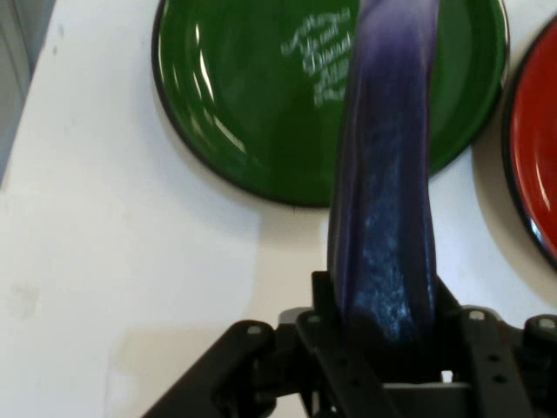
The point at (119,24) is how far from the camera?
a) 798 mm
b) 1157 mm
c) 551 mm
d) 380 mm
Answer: d
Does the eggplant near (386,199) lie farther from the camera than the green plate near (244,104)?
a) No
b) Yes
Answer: a
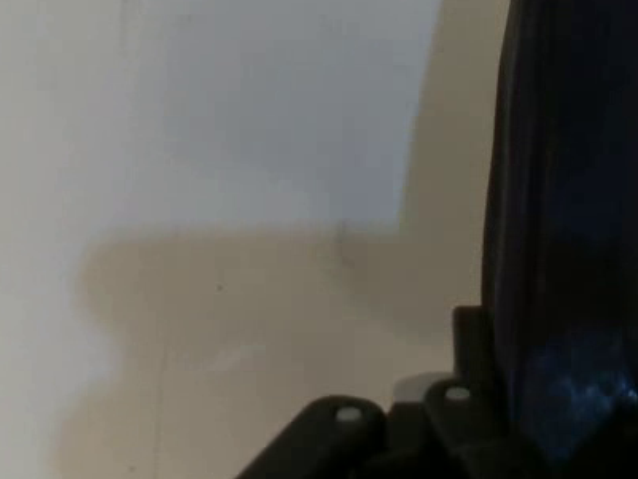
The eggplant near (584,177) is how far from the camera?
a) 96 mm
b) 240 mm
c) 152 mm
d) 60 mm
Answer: c
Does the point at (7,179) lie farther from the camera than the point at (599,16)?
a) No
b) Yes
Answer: b
